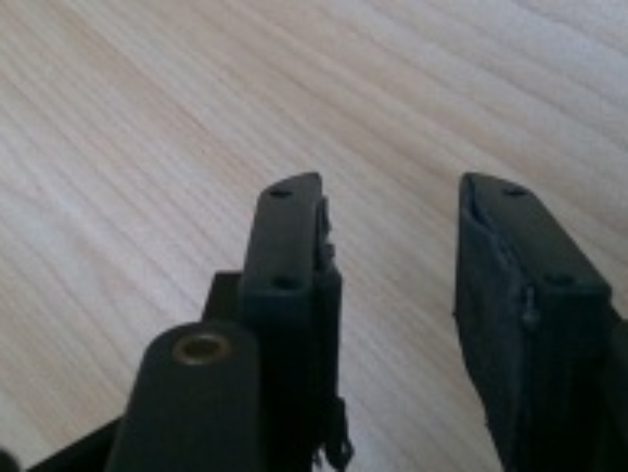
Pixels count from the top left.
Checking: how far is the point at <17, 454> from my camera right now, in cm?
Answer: Close to 16.0 centimeters.
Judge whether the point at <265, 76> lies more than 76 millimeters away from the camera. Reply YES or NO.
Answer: YES
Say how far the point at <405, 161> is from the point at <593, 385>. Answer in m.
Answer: Around 0.077 meters.
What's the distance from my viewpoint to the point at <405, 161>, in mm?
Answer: It's about 142 millimeters away.
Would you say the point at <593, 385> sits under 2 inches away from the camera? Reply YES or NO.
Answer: NO
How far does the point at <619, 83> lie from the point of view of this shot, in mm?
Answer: It's 132 millimeters away.
